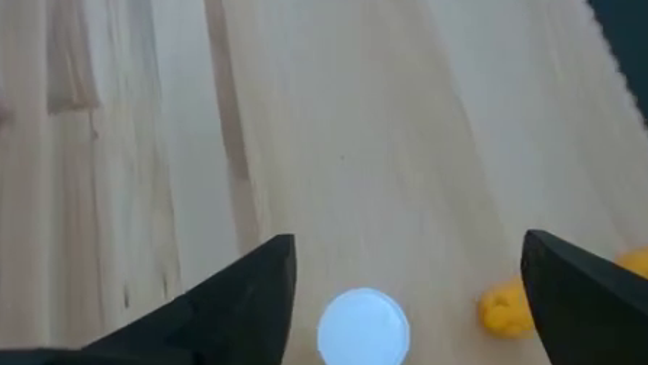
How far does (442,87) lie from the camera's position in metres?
0.230

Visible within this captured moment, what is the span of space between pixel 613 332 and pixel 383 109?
0.168 m

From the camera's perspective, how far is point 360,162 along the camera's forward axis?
0.710 ft

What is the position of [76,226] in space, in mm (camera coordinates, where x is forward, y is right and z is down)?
(357, -179, 32)

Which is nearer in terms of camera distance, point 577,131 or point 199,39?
point 577,131

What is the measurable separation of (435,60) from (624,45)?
1.520 m

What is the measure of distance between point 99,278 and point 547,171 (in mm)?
302

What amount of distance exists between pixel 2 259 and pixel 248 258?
33.6 cm

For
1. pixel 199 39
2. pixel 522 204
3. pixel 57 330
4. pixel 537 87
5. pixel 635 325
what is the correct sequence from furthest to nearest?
pixel 199 39
pixel 57 330
pixel 537 87
pixel 522 204
pixel 635 325

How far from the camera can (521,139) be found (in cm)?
22.1

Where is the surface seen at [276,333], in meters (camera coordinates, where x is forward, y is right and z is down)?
(0.093, -0.009, 0.029)

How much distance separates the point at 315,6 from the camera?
0.245 m

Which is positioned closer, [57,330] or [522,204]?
[522,204]

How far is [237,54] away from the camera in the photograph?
23.6cm

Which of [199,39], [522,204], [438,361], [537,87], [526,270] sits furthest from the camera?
[199,39]

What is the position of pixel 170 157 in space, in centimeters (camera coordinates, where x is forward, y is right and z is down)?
(37.5, -11.8, -2.0)

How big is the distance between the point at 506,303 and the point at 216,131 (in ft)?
0.886

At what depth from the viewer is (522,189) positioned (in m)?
0.213

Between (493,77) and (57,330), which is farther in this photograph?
(57,330)

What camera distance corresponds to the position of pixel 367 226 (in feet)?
0.677

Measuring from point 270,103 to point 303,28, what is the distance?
0.046 metres

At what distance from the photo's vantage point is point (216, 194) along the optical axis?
1.200ft

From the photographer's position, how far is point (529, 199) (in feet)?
0.692
